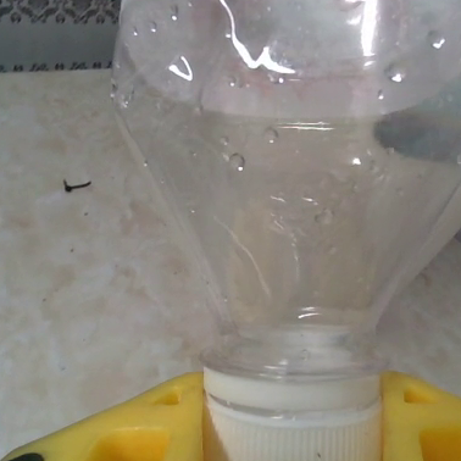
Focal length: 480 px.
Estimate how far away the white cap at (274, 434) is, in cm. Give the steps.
Real span ≈ 2.5 cm
Opposite edges: (212, 432), (379, 439)
Apparent span = √((379 - 212)² + (439 - 432)²) = 167 px
Distance = focal length · real span / apparent span = 480 · 2.5 / 167 = 7.2 cm
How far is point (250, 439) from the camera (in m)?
0.072
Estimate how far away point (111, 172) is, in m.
0.556
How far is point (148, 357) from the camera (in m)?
0.409
